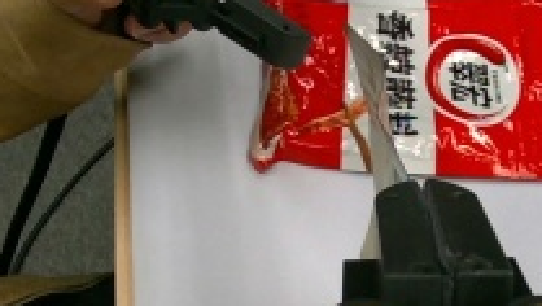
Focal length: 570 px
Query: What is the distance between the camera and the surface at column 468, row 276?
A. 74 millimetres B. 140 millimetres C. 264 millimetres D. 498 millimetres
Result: A
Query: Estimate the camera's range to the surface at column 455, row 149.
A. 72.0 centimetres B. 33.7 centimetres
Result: B
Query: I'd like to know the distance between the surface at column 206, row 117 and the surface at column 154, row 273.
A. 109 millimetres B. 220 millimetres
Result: A
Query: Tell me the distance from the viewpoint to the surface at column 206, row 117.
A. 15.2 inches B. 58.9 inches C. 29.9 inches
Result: A
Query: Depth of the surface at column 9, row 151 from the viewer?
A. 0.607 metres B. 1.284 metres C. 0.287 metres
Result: B
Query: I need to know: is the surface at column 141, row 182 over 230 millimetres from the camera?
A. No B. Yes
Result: B
